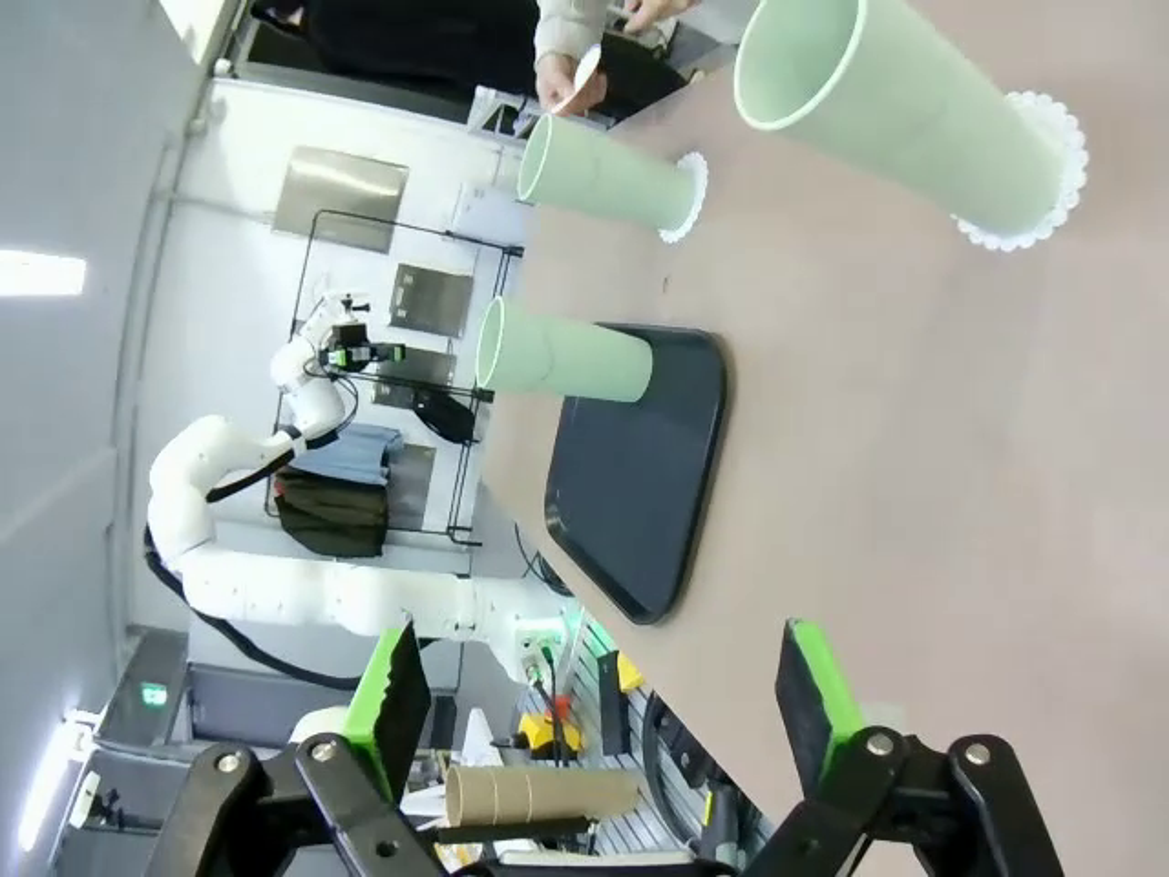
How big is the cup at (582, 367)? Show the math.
Actual size ≈ 17.2 cm
Edges: (479, 339), (646, 385)
Apparent size = √((646 − 479)² + (385 − 339)²) = 173 px
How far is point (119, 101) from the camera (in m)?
2.288
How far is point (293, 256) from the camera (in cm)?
385.4
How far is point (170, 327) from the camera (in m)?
3.641
